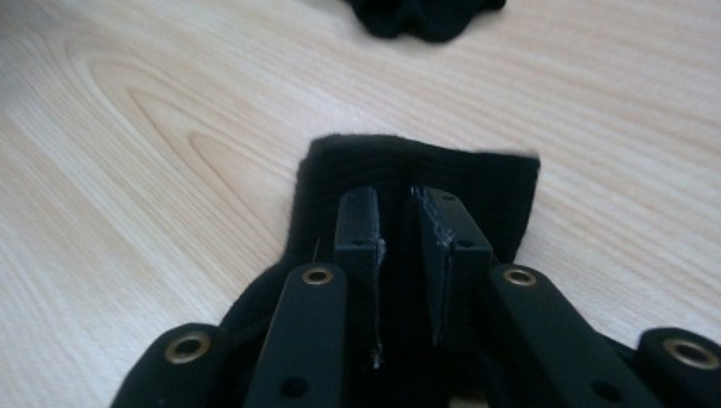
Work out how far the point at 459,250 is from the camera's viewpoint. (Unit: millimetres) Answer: 72 mm.
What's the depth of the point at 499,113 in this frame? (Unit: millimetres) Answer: 154 mm.
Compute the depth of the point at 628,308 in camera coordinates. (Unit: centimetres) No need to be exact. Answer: 11 cm.
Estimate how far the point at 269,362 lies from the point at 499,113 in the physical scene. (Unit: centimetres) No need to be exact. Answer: 14 cm.
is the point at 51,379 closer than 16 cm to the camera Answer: Yes.
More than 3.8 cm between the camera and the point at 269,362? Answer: Yes.
